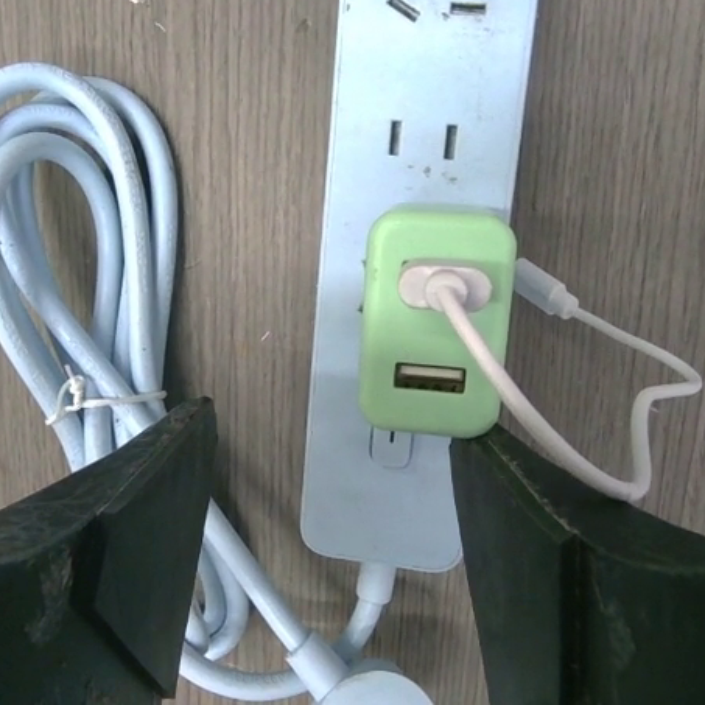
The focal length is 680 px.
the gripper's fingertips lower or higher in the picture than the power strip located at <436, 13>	lower
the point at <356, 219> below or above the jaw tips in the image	above
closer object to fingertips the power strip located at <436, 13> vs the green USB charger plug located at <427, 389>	green USB charger plug
